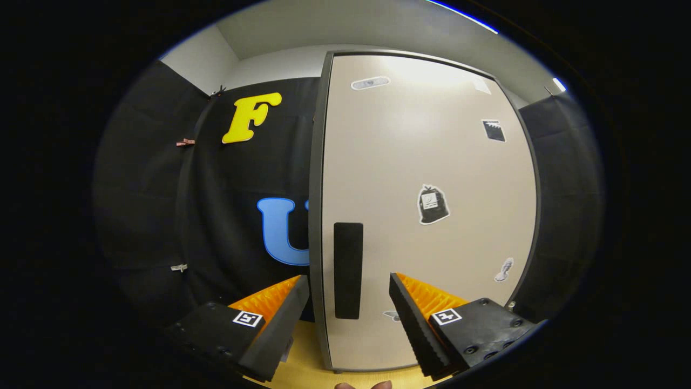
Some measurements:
How far does the point at x=443, y=251 lie from the point of view of this shot?
A. 3.8 inches
B. 15.5 inches
C. 7.7 inches
-> C. 7.7 inches
The point at x=210, y=213 is how far from the camera?
A. 7.9 inches
B. 21.0 inches
C. 12.9 inches
-> B. 21.0 inches
What distance separates the point at x=230, y=264 from the camera?
A. 59.9 inches
B. 20.8 inches
C. 35.3 inches
-> B. 20.8 inches
Can you tell how far the point at x=454, y=134 is from the camera?
A. 2.4 inches
B. 7.7 inches
C. 4.3 inches
D. 1.3 inches
-> B. 7.7 inches
Depth to the point at x=422, y=286, please.
A. 0.6 inches
B. 1.1 inches
C. 4.4 inches
D. 2.2 inches
-> C. 4.4 inches
What is the Euclidean distance between the point at x=230, y=264 and the point at x=454, y=134?
A. 18.3 inches
B. 31.1 inches
-> B. 31.1 inches
How much distance separates the camera from the point at x=277, y=216?
A. 23.1 inches
B. 48.1 inches
C. 11.1 inches
-> A. 23.1 inches
